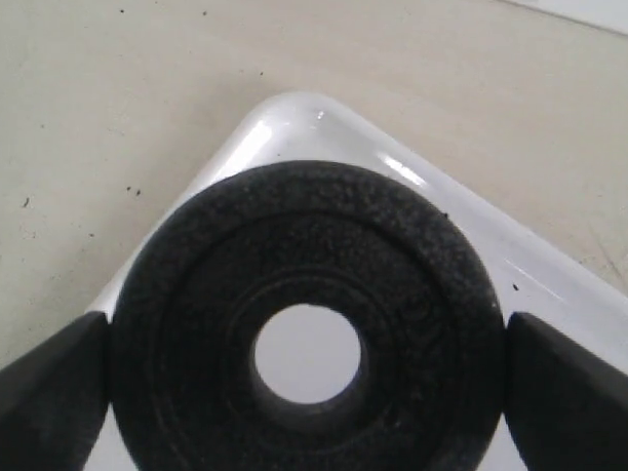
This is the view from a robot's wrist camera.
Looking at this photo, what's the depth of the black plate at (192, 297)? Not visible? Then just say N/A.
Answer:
4.1 inches
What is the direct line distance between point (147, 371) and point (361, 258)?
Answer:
1.9 inches
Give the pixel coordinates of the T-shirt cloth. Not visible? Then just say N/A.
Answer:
N/A
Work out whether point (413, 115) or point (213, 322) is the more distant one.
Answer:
point (413, 115)
